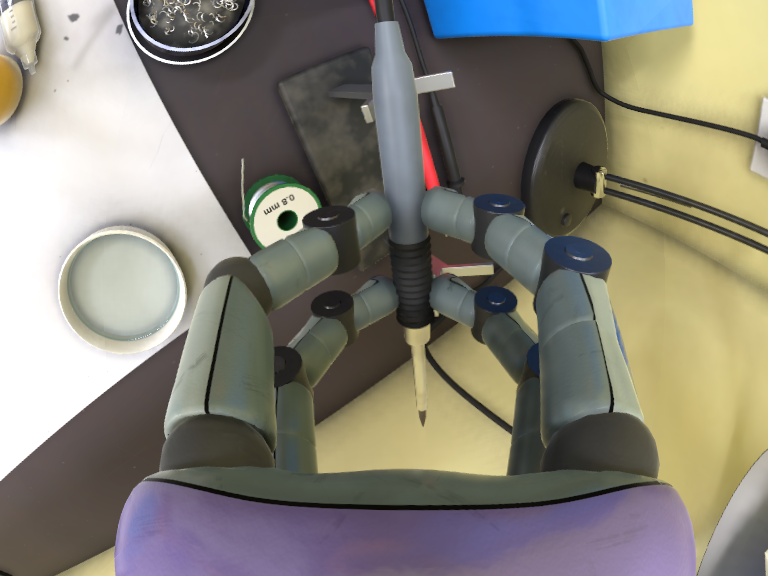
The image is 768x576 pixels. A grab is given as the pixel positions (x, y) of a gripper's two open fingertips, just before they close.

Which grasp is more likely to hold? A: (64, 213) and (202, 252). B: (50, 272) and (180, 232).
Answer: B

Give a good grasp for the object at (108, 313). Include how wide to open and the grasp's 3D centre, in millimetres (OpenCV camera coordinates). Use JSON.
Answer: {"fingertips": [[58, 270], [189, 295]], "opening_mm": 90, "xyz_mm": [-159, -3, 179]}

